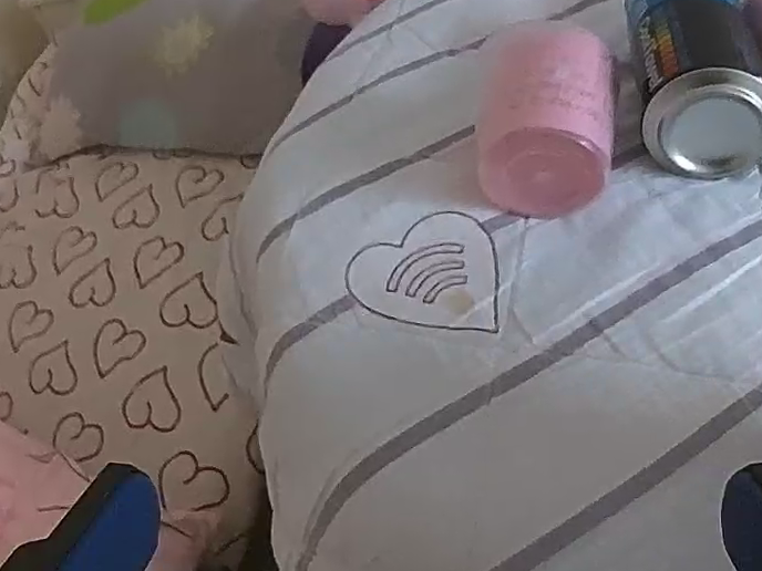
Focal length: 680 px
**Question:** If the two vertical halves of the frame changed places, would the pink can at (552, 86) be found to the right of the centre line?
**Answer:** no

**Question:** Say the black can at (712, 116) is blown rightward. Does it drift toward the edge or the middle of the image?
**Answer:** the edge

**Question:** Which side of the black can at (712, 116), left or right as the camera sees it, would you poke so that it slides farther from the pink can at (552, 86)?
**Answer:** left

